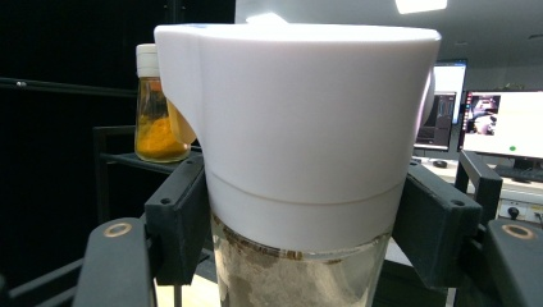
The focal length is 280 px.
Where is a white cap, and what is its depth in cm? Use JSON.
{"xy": [146, 49], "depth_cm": 29.7}
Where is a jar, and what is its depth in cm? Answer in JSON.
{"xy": [159, 147], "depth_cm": 31.1}
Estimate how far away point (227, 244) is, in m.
0.075
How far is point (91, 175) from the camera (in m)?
1.138
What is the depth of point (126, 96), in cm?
124.9
